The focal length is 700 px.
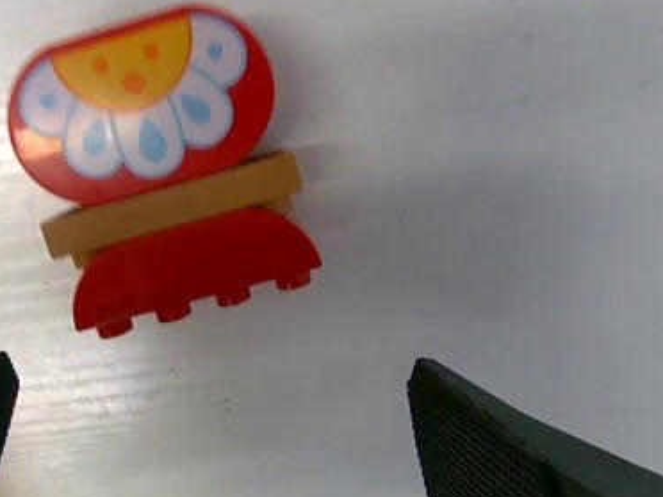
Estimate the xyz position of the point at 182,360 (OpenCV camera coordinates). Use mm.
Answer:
(-44, 33, 201)

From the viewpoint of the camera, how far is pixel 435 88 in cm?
19.5

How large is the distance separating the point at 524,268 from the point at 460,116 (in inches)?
1.85

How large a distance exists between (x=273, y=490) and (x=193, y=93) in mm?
123

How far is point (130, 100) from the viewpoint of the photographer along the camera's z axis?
0.16m

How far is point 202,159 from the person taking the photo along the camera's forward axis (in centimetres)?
16.2

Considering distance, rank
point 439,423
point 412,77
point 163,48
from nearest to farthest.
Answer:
point 439,423, point 163,48, point 412,77

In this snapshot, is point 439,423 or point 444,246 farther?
point 444,246

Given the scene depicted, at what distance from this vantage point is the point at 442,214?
0.662ft

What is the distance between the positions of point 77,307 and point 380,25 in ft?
0.35

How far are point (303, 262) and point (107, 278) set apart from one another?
1.89 inches

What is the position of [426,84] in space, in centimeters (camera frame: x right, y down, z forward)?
(2.5, -4.4, 19.5)

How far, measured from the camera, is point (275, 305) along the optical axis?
0.659 feet

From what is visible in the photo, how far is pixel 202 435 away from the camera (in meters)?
0.21

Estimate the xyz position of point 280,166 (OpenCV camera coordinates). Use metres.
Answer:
(-0.012, -0.019, 0.167)

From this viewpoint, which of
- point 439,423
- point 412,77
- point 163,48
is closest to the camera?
point 439,423

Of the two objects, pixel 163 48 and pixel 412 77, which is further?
pixel 412 77

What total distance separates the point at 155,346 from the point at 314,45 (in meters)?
0.10

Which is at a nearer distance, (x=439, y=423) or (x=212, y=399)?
(x=439, y=423)

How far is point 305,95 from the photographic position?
7.53 inches

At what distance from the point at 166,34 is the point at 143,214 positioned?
0.04 meters

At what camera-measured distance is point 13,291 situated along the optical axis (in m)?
0.19

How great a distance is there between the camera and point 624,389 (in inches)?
8.58
